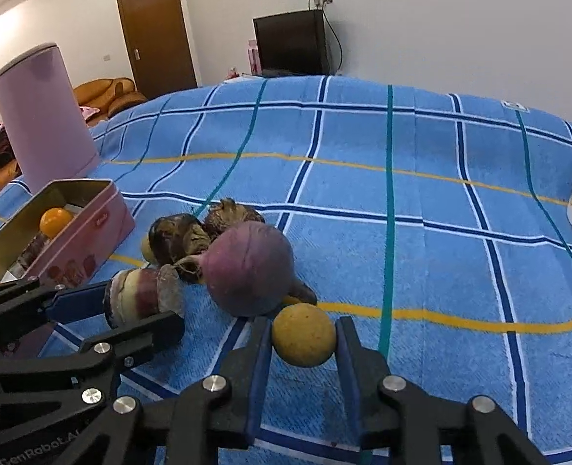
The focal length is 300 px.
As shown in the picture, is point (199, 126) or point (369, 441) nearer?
point (369, 441)

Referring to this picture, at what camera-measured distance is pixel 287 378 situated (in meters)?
0.132

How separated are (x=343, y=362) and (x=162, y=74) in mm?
4601

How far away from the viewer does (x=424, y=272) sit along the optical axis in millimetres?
168

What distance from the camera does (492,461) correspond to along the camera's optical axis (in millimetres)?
37

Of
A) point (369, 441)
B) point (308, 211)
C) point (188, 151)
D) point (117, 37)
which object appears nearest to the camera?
point (369, 441)

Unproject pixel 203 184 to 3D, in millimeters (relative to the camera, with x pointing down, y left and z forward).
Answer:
(-47, 81, 285)

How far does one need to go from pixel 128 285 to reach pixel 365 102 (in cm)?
28.7

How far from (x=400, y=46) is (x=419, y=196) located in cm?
137.0

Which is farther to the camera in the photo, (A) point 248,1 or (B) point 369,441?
(A) point 248,1

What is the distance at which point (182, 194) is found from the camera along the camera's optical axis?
0.276 metres

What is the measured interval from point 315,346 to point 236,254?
0.199ft

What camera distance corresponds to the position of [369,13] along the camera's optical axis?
121.1 cm

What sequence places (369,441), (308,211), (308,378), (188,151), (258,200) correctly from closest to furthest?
(369,441), (308,378), (308,211), (258,200), (188,151)

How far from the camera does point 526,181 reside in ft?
0.748

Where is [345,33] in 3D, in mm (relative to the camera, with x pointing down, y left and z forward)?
(-1142, -323, 1423)

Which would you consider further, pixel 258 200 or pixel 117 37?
pixel 117 37

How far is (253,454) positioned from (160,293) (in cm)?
8.7

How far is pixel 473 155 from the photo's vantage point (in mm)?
252

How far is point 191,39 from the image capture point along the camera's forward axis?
11.400ft

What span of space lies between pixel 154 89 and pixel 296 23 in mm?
3009

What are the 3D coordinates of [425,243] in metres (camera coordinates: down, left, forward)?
(0.006, -0.093, 0.186)

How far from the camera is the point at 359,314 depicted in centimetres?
15.5
